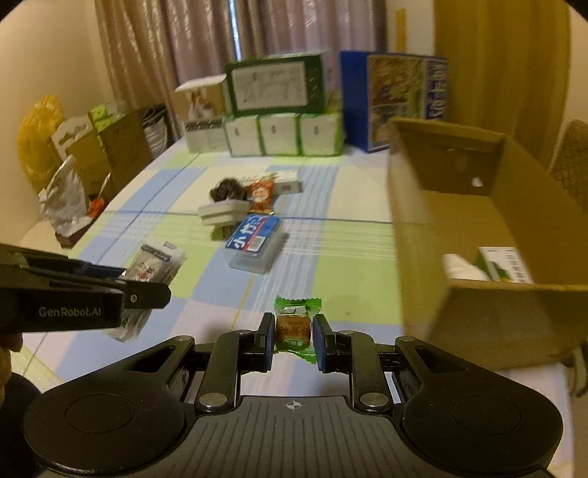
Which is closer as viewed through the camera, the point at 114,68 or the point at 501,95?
the point at 501,95

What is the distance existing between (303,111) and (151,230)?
368mm

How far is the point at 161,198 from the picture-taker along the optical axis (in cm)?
51.2

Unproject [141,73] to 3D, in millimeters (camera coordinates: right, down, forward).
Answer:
(-1013, -1214, 1344)

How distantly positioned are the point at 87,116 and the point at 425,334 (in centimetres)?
182.2

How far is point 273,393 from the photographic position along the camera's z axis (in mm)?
228

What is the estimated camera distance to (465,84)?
1.758 feet

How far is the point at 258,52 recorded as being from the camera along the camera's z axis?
1.191 m

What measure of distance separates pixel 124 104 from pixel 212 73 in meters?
0.554

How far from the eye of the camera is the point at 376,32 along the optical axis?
102.5 centimetres

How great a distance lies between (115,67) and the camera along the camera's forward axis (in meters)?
1.295

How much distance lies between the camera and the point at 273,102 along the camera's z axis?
0.498 m

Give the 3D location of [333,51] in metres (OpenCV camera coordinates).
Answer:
(0.218, -1.077, 1.164)

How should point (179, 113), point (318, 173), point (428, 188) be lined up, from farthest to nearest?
point (179, 113), point (318, 173), point (428, 188)

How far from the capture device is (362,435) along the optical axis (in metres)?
0.046

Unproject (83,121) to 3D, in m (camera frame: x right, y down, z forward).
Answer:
(-1.228, -0.787, 1.134)

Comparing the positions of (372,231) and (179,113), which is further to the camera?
(179,113)

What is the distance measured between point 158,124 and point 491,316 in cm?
173.8

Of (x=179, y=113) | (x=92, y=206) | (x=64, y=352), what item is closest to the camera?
(x=64, y=352)

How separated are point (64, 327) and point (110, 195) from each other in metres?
1.301

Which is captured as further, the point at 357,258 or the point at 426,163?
the point at 426,163

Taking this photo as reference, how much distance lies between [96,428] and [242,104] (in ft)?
1.948

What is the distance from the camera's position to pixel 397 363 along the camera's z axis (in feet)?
0.272
